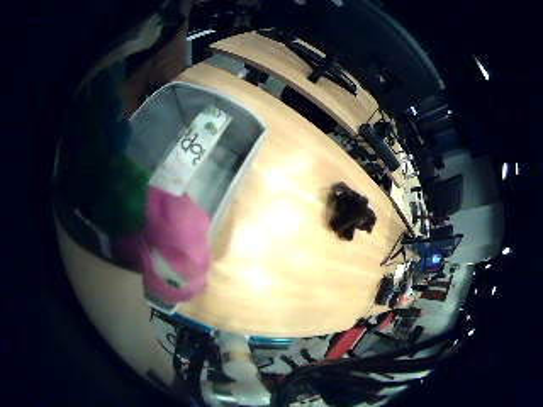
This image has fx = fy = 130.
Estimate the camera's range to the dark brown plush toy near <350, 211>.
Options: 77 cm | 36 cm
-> 36 cm
